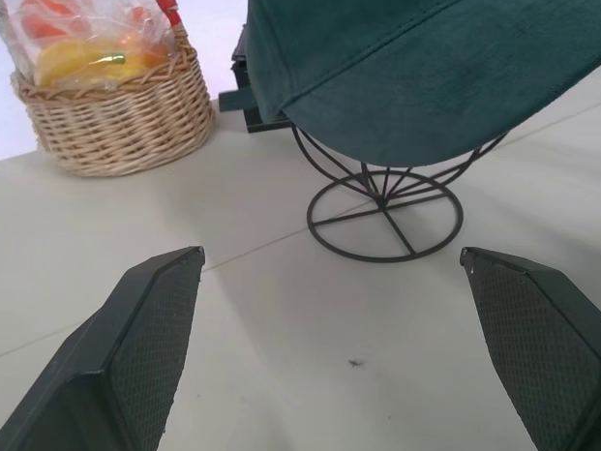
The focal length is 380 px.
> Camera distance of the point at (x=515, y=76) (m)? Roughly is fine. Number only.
0.14
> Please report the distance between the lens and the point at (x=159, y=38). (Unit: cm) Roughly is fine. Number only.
41
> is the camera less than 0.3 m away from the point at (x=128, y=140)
nope
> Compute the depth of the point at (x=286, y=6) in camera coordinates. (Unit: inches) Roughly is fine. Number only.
8
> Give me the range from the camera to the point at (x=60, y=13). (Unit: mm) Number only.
391
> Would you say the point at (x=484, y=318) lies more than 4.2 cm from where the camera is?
yep
